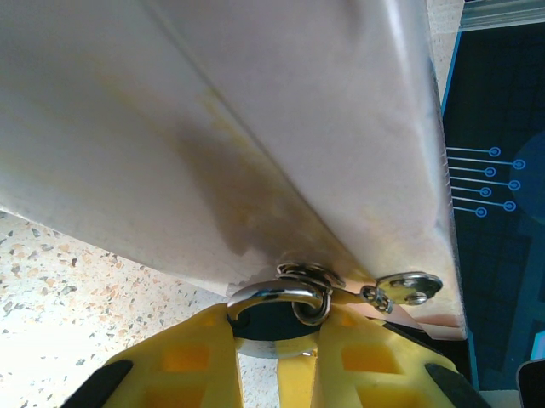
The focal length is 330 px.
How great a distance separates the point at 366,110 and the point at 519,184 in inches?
26.04

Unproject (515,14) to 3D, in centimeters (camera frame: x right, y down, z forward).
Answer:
(43.1, -33.6, 58.2)

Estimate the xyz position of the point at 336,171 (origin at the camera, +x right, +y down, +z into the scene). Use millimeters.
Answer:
(11, -6, 59)

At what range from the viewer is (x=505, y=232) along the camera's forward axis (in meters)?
0.568

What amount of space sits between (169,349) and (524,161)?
0.683 m

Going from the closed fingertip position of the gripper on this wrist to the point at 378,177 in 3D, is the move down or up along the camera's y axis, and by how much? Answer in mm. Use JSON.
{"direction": "up", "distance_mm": 39}

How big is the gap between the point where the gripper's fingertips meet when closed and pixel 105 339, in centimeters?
10.7

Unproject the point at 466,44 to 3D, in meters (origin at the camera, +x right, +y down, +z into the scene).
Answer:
(0.382, -0.314, 0.647)

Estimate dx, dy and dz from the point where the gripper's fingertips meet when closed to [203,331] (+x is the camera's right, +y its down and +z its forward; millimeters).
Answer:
(-17, -6, -19)

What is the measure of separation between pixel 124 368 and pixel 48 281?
97 mm

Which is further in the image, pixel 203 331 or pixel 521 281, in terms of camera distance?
pixel 521 281

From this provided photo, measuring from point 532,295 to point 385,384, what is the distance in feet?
2.102

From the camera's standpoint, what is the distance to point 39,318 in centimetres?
13.2

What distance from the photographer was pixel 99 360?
0.155m

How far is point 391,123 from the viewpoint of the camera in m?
0.049

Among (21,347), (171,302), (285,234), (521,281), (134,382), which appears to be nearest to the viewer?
(134,382)

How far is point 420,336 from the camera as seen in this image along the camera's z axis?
168mm

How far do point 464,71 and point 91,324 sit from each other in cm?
74.3

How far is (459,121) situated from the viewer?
0.636 meters

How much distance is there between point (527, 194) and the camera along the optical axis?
0.557 meters

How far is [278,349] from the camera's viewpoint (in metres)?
0.077

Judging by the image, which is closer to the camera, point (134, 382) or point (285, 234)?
point (134, 382)

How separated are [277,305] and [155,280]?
11.1cm

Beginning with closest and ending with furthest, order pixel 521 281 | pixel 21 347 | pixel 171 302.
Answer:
pixel 21 347
pixel 171 302
pixel 521 281

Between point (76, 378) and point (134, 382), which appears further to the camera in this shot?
point (76, 378)

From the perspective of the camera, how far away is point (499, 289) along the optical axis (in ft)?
1.846

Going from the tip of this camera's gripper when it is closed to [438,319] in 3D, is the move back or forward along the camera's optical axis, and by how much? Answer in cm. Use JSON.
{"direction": "forward", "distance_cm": 2.5}
